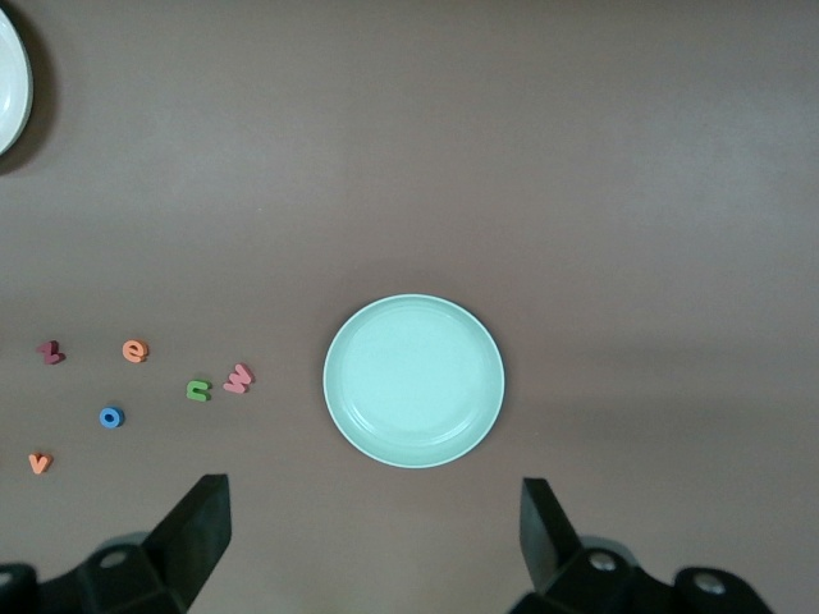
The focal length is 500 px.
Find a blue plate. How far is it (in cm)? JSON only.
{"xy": [413, 367], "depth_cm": 56.2}
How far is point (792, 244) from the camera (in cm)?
52.1
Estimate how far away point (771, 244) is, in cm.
52.2
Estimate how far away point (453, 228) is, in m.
0.536
